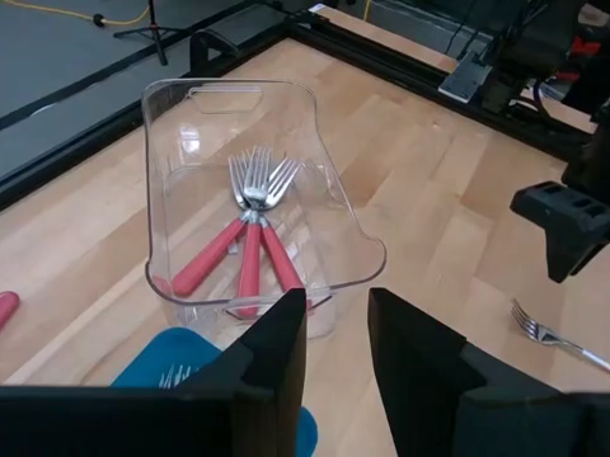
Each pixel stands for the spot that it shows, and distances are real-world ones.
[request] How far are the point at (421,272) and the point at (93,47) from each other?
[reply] 234.9cm
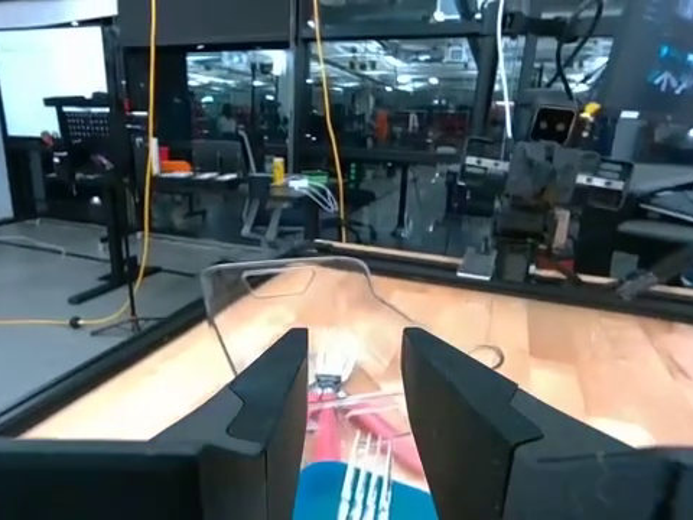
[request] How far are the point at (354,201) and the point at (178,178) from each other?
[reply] 185.5cm
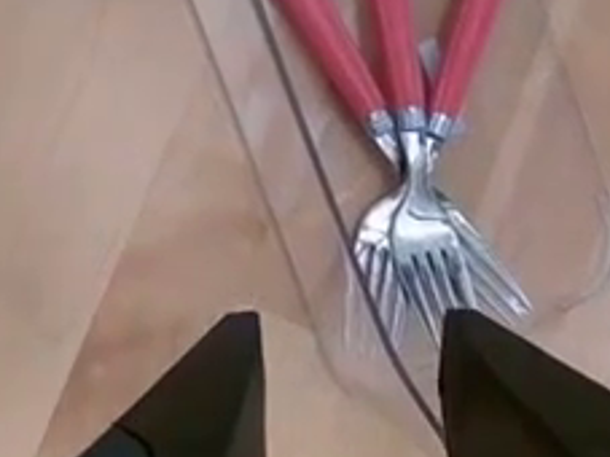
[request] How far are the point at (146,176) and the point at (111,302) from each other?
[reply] 4.7cm
